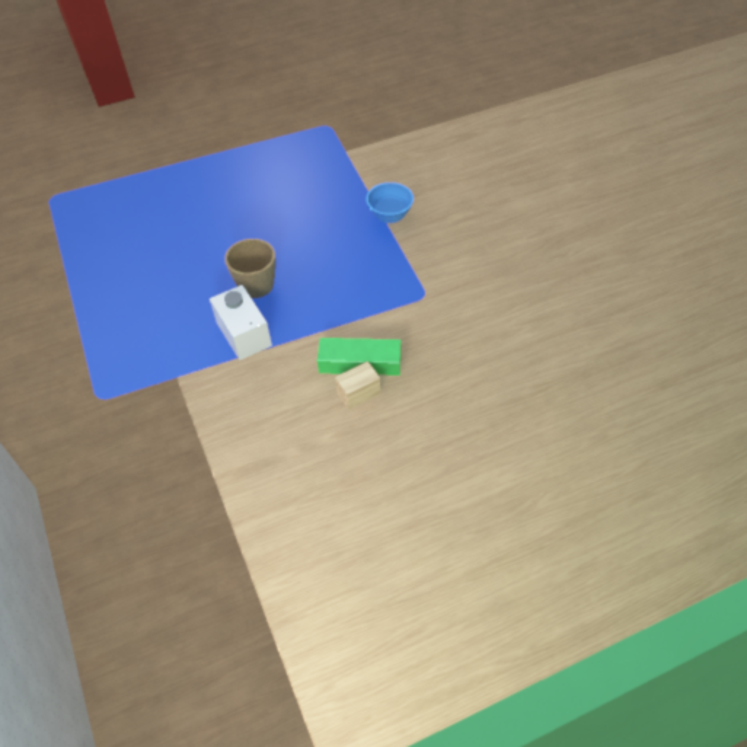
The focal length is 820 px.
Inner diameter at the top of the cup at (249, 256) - 64 millimeters
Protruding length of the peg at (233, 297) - 9 millimeters
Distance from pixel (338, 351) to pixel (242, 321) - 136 millimeters
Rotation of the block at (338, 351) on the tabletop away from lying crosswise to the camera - 3°
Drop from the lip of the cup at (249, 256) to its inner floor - 54 millimeters
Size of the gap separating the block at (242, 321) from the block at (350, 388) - 125 millimeters
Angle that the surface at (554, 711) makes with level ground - 0°
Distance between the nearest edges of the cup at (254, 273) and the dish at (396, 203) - 179 millimeters
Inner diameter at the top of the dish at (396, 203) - 68 millimeters
